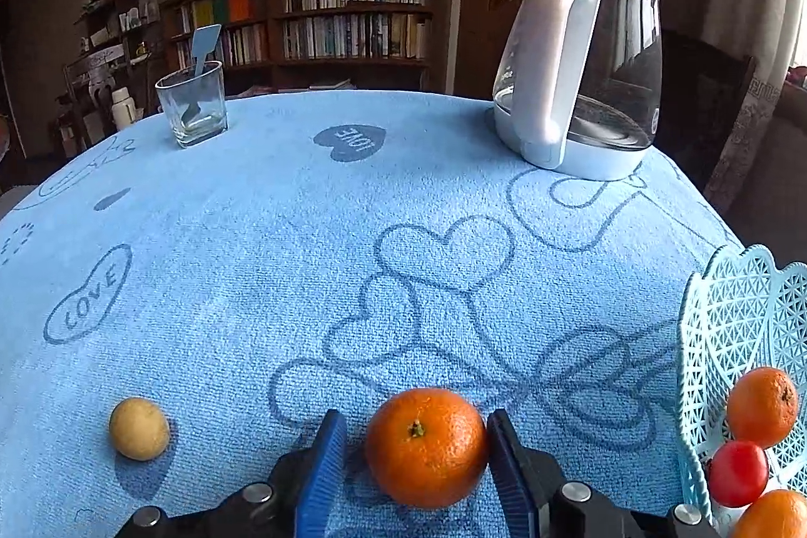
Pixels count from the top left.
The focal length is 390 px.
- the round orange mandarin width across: 3.7 cm.
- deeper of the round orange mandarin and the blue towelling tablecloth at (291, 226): The blue towelling tablecloth.
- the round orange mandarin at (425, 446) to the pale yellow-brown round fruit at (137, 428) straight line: 10.4 cm.
